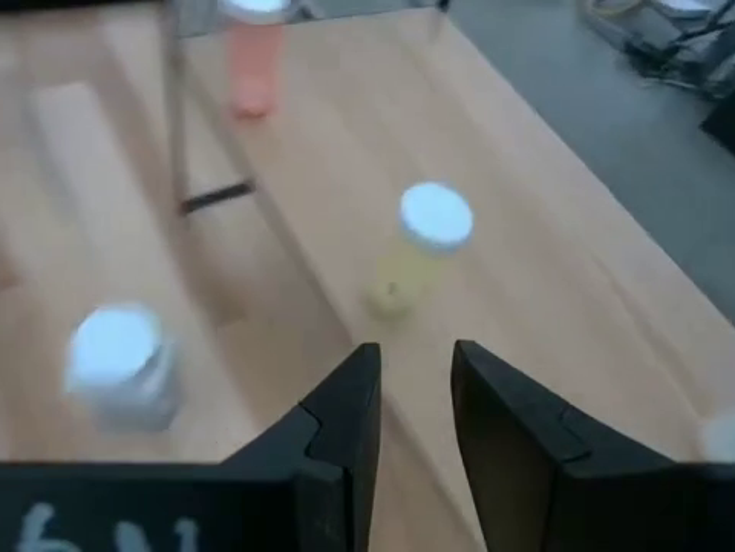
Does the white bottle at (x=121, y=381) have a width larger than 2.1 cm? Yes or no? Yes
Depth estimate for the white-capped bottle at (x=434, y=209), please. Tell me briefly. Looks like 17.0 cm.
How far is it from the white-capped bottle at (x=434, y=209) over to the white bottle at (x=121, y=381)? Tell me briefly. It's about 16.9 cm.
